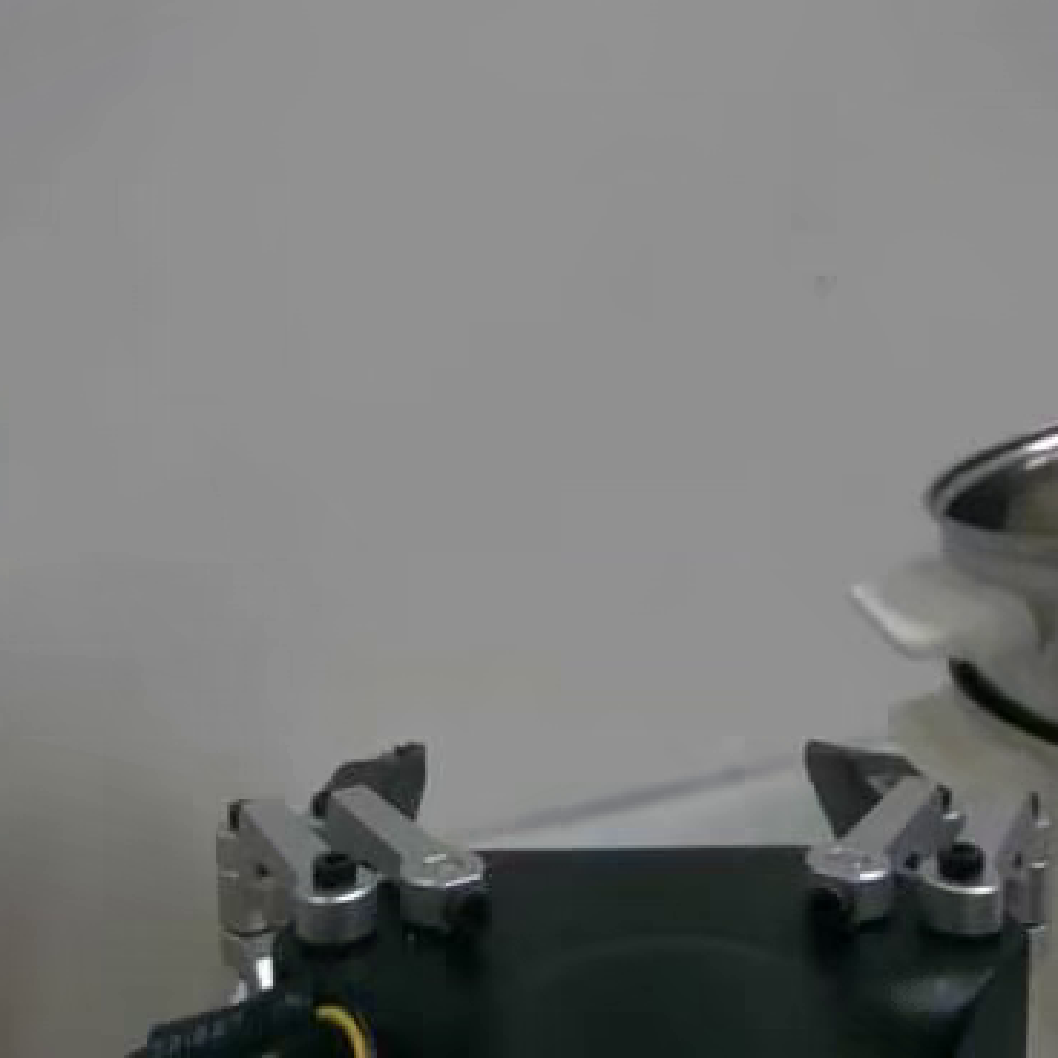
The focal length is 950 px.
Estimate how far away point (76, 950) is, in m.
0.700
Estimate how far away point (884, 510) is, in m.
0.630
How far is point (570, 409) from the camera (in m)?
0.621
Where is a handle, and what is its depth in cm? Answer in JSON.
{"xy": [941, 616], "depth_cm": 32.8}
